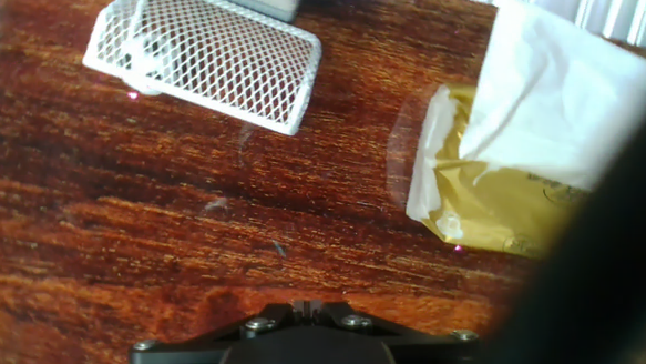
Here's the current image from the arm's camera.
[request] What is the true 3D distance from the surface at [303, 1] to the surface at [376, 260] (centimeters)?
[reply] 17.6 centimeters.
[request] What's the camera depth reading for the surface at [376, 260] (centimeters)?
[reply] 34.3 centimeters.
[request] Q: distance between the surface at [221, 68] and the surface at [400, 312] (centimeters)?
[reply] 20.4 centimeters.
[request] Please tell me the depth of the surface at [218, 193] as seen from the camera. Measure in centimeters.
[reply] 32.7 centimeters.
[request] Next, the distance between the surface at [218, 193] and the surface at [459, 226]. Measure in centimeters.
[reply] 15.5 centimeters.
